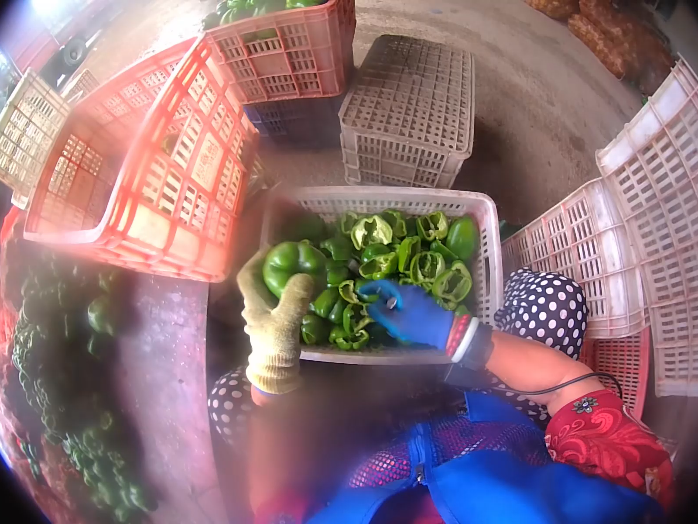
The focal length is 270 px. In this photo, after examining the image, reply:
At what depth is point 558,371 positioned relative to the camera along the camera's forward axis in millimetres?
242

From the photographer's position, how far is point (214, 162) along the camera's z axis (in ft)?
1.262

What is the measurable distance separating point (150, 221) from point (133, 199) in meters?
0.042

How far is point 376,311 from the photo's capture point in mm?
380

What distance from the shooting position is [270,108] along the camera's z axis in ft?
2.276

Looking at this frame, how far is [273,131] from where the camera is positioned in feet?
2.600

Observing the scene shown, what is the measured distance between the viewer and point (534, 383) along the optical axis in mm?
268

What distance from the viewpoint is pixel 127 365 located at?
1.457 feet

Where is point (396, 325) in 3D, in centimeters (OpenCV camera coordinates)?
(6.6, 8.9, 36.1)

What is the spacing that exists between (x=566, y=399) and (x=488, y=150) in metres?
0.932

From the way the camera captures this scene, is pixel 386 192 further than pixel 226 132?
Yes

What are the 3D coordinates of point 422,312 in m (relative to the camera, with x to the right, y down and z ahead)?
(0.102, 0.071, 0.359)

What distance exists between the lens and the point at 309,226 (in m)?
0.632

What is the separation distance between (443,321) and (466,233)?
300mm

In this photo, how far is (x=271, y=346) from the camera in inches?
10.77

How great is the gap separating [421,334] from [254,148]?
0.478 m

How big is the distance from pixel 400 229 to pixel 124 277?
2.224 ft

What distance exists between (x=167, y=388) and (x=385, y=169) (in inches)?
30.68

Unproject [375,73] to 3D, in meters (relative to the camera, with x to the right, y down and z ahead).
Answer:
(0.074, -0.535, 0.625)
